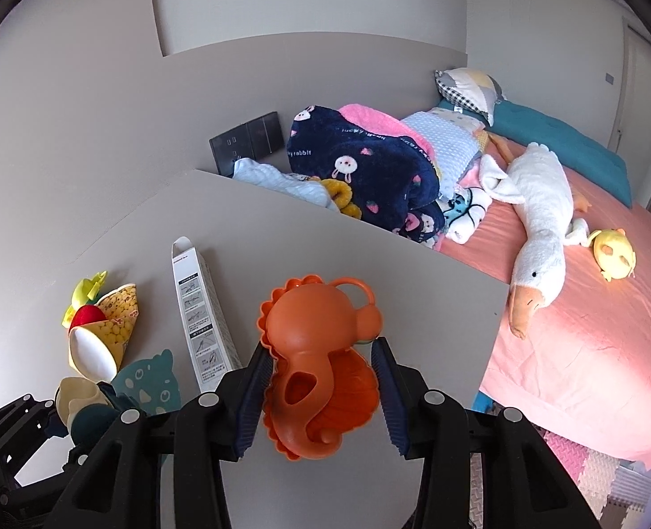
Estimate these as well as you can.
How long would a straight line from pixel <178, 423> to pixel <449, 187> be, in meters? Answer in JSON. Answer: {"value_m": 0.69}
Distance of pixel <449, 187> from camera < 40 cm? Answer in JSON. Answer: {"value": false}
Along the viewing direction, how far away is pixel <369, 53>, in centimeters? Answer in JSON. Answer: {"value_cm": 67}
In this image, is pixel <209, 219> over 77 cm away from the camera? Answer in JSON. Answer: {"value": false}
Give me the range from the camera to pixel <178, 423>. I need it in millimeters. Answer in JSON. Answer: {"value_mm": 60}
